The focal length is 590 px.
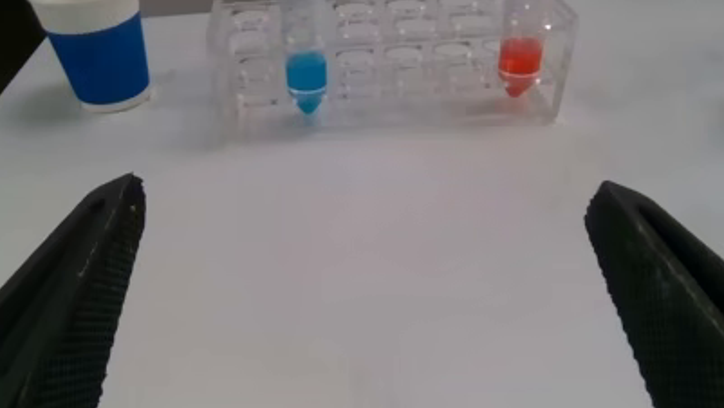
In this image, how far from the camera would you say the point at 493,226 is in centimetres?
34.0

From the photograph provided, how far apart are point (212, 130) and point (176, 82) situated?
90 millimetres

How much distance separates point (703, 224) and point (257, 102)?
283 millimetres

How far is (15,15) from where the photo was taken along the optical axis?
268.1cm

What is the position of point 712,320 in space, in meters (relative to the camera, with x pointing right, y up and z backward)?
(0.049, -0.016, -0.085)

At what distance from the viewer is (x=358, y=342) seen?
275 mm

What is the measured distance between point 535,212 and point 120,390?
24.3cm

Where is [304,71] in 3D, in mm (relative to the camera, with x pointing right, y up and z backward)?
(-39, 89, -391)

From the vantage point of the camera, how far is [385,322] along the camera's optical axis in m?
0.285

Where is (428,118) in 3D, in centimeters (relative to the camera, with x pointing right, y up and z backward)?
(4.7, 6.1, -42.6)

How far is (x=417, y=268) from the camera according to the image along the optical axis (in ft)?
1.028

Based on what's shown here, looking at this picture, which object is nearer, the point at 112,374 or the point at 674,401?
the point at 674,401

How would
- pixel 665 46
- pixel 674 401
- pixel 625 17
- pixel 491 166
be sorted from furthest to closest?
1. pixel 625 17
2. pixel 665 46
3. pixel 491 166
4. pixel 674 401

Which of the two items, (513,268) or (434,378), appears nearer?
(434,378)

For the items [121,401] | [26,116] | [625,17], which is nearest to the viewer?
[121,401]

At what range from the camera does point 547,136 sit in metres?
0.410

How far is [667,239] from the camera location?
10.2 centimetres

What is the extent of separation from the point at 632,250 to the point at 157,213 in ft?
0.983

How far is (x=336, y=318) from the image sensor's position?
28.6 centimetres

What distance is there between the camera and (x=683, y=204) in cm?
35.3

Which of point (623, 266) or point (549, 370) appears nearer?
point (623, 266)

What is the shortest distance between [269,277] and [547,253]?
15.0 centimetres

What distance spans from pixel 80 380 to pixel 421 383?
0.647 ft
